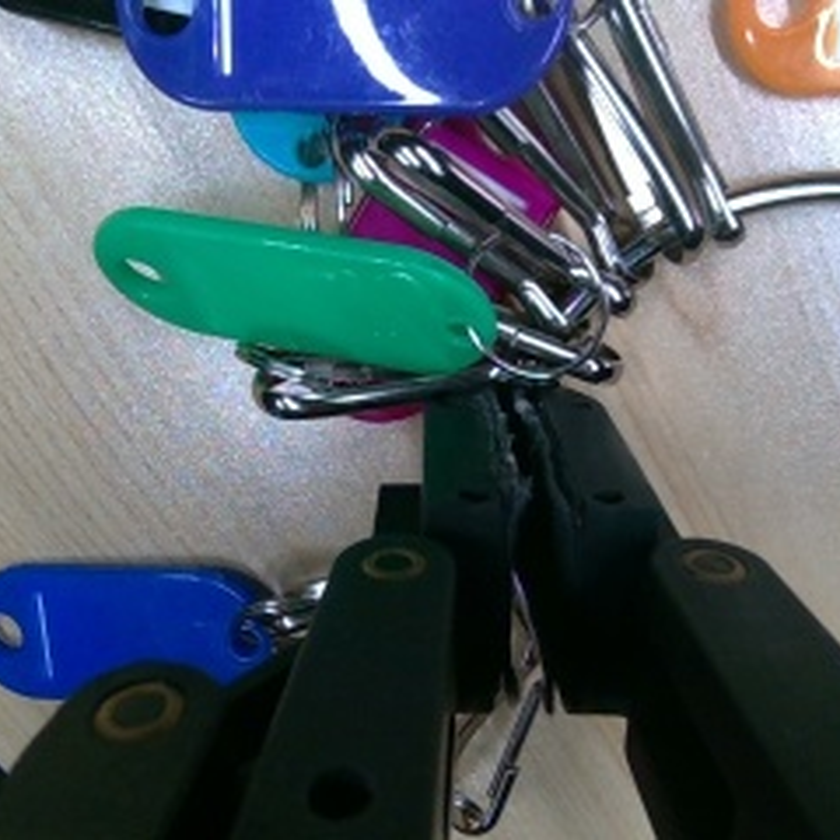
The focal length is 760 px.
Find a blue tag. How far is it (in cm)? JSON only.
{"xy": [64, 621], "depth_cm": 11.6}
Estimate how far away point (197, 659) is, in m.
0.115
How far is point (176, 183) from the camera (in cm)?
9.8
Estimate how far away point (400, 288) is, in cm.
8.2
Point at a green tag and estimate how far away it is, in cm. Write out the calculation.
Pixel: (365, 302)
Opposite edges: (96, 252), (496, 326)
Span in pixels = sqrt((496 - 96)^2 + (326 - 252)^2) = 407 px
Real span: about 4.8 cm
Distance from the camera = focal length * real span / span in pixels = 760 * 4.8 / 407 = 9.0 cm
